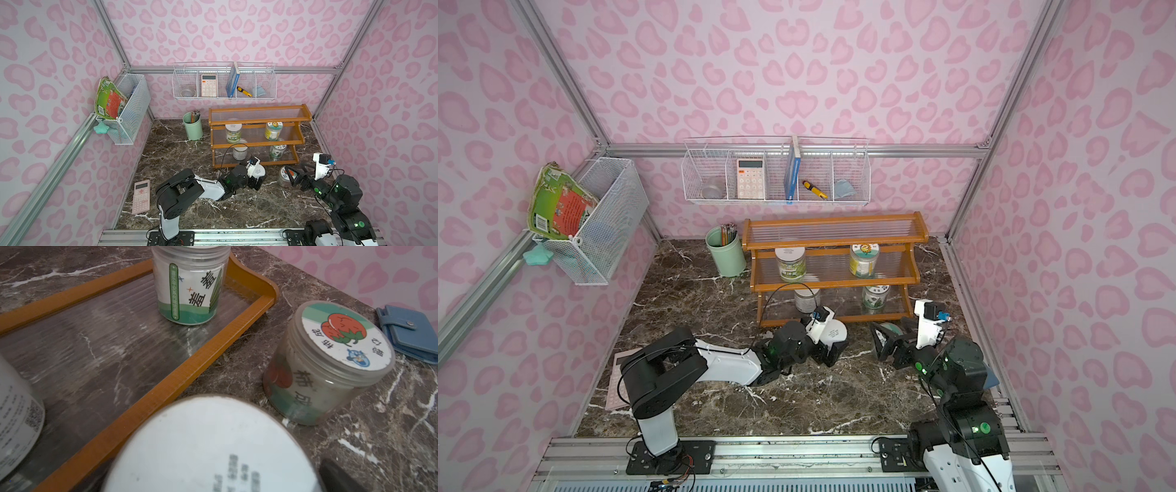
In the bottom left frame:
Left or right: where is the blue wallet at x=411, y=337 relative to the jaws? -> Right
What's the approach-axis offset to the blue wallet at x=411, y=337 from the fingertips? Give it in mm. -> 225 mm
